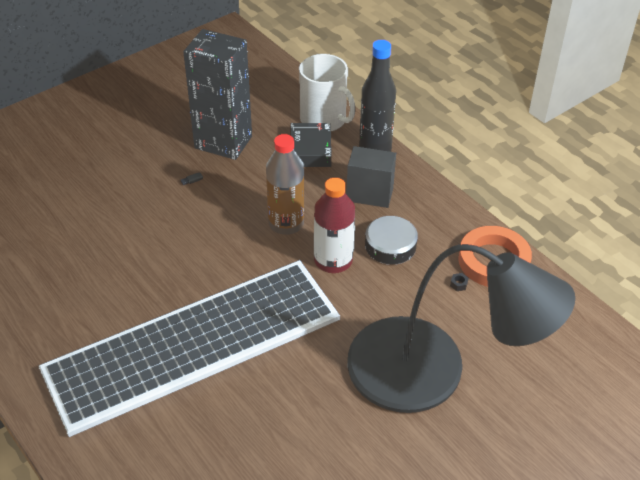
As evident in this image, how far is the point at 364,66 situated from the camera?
342.5 cm

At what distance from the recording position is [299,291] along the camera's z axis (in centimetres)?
150.3

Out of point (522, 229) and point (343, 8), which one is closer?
point (522, 229)

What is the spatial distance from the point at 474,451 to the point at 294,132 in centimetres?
69.5

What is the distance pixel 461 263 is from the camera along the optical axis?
5.102ft

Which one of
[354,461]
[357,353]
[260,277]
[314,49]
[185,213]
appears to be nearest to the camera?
[354,461]

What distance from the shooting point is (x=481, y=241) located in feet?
5.206

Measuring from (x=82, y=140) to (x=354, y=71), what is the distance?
177.5cm

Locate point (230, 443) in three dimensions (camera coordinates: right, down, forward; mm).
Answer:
(-124, 283, 1335)

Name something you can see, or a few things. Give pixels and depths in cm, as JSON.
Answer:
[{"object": "bottle", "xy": [378, 101], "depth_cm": 163.8}]

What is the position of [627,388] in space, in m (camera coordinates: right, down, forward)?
(0.449, 0.217, 1.403)

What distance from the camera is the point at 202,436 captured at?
1343 mm

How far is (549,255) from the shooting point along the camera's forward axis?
9.201 ft

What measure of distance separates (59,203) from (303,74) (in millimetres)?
486

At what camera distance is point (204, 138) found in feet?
5.670

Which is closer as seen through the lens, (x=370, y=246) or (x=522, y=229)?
(x=370, y=246)

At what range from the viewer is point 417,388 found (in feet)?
4.523

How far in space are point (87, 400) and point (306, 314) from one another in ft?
1.142
